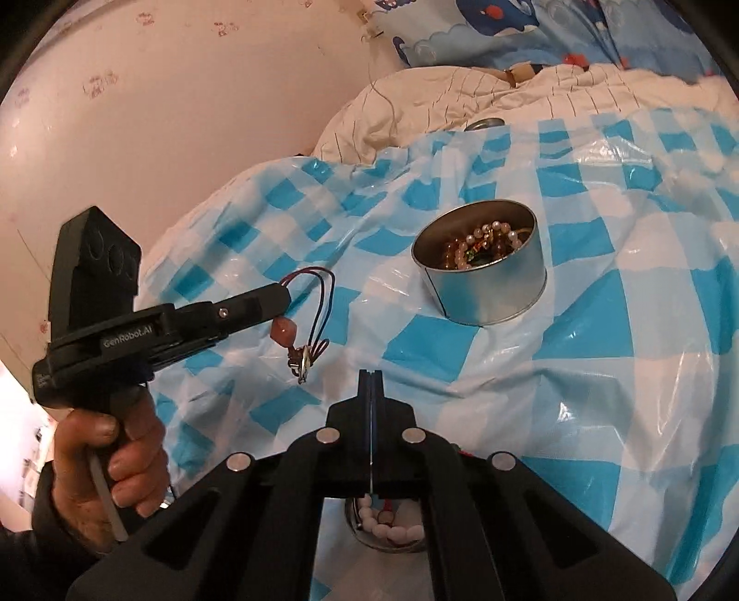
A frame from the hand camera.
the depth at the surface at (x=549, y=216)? It's roughly 21.9 cm from the lens.
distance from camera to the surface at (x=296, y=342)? The surface at (x=296, y=342) sits about 28.7 cm away.
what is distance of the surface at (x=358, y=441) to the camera That's 8.4 cm.
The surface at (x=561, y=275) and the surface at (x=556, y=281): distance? 0.7 cm or so.
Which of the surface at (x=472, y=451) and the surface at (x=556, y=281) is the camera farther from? It would be the surface at (x=556, y=281).
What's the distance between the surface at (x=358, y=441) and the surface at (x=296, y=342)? Best guess: 21.7 cm.
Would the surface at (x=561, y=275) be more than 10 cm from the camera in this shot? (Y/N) Y.
